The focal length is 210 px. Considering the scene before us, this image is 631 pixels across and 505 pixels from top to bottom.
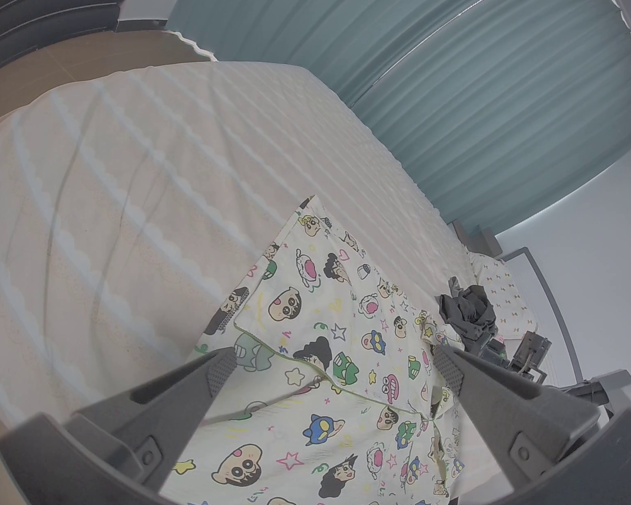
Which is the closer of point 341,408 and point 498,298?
point 341,408

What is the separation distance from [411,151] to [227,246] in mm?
1488

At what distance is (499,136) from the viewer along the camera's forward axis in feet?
3.32

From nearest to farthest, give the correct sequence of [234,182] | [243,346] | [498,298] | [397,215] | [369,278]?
[243,346] < [234,182] < [369,278] < [397,215] < [498,298]

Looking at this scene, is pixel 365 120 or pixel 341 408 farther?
pixel 365 120

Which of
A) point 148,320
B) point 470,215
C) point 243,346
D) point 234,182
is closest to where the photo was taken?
point 148,320

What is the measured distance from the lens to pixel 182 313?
0.606 ft

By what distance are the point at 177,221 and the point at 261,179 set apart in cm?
16.3

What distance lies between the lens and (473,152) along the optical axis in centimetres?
115.6

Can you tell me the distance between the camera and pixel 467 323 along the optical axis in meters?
0.59

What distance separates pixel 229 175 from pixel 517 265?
75.33 inches

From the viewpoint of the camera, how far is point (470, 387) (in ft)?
0.19

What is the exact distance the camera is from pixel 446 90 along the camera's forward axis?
0.95m

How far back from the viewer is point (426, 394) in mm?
338

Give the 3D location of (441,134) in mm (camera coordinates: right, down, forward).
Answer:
(842, -799, 1157)

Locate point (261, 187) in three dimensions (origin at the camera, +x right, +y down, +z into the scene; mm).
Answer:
(-88, -104, 332)

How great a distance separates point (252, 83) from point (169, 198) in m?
0.48

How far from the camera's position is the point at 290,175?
1.304 ft

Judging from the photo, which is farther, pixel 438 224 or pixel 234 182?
pixel 438 224

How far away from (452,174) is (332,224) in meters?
1.45

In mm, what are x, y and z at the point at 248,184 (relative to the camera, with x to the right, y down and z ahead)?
(-107, -106, 316)

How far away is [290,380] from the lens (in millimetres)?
214

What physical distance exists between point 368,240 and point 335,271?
0.16 metres
